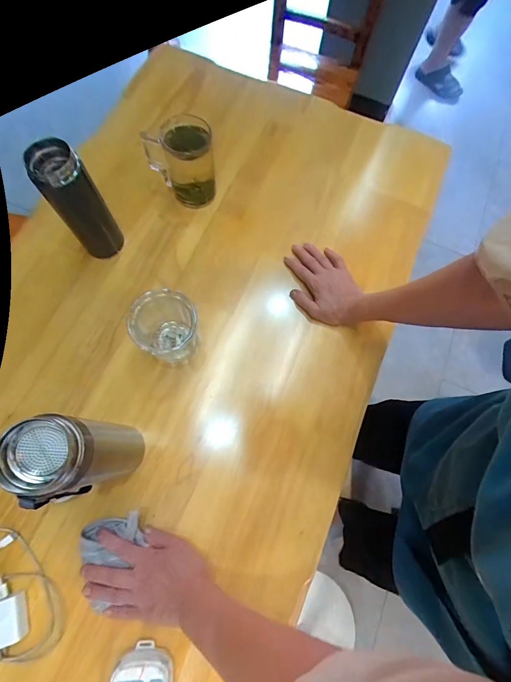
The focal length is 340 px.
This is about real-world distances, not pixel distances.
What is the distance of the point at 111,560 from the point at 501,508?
1.496 feet

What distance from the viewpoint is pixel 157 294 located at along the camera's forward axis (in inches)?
19.55

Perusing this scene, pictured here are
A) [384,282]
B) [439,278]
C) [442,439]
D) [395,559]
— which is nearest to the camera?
[439,278]

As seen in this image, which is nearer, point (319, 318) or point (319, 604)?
point (319, 318)

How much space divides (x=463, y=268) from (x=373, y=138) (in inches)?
21.10

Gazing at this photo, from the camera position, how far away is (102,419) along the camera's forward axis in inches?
20.80

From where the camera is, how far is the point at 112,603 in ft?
1.447

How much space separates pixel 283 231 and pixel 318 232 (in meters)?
0.067

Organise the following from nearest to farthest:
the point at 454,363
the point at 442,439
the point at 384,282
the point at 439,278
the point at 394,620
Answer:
the point at 439,278
the point at 442,439
the point at 384,282
the point at 394,620
the point at 454,363

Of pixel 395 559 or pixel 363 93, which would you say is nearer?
pixel 395 559

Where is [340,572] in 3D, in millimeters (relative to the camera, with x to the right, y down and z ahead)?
(269, 728, 1069)

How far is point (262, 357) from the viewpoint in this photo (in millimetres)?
552

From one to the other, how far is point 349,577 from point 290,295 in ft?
3.196

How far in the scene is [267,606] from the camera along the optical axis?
1.530 feet

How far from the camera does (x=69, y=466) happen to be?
1.052 ft

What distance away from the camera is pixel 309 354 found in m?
0.559

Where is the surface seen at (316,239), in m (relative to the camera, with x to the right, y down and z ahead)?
(0.118, -0.195, 0.656)

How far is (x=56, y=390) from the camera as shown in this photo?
0.534m

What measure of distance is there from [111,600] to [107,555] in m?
0.052

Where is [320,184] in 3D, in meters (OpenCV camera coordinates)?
(0.152, -0.364, 0.791)

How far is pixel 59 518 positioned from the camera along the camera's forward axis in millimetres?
489

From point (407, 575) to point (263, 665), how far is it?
37.2 centimetres

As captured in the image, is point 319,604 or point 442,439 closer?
point 442,439
